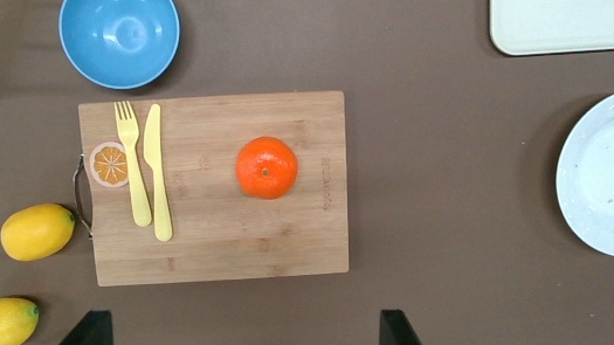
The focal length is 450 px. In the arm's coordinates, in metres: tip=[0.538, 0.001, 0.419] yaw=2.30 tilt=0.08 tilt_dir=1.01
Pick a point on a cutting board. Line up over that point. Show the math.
Cutting board: pixel (232, 236)
Going straight down, the gripper lands at: (260, 152)
Offset right in the picture ≈ -0.040 m
Offset up in the picture ≈ -0.117 m
Picture right, in the arm's axes = (cos(yaw), sin(yaw)) = (cos(2.30), sin(2.30)) = (-0.666, 0.746)
Picture up, in the arm's axes = (-sin(yaw), cos(yaw)) = (-0.746, -0.666)
Move = offset right * picture right + offset up * picture up = -0.040 * (-0.666, 0.746) + (-0.117) * (-0.746, -0.666) = (0.114, 0.048) m
New position = tip + move = (0.538, 0.001) + (0.114, 0.048) = (0.652, 0.049) m
Distance to move = sqrt(0.114^2 + 0.048^2) = 0.124 m
Already lined up (within 0.02 m)? 0.124 >= 0.02, so no
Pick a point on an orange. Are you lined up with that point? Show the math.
Orange: pixel (266, 161)
Going straight down, the gripper lands at: (260, 152)
Offset right in the picture ≈ 0.006 m
Offset up in the picture ≈ -0.010 m
Picture right, in the arm's axes = (cos(yaw), sin(yaw)) = (cos(2.30), sin(2.30)) = (-0.666, 0.746)
Picture up, in the arm's axes = (-sin(yaw), cos(yaw)) = (-0.746, -0.666)
Move = offset right * picture right + offset up * picture up = 0.006 * (-0.666, 0.746) + (-0.010) * (-0.746, -0.666) = (0.003, 0.011) m
New position = tip + move = (0.538, 0.001) + (0.003, 0.011) = (0.541, 0.012) m
Distance to move = sqrt(0.003^2 + 0.011^2) = 0.011 m
Lined up (within 0.02 m)? 0.011 < 0.02, so yes
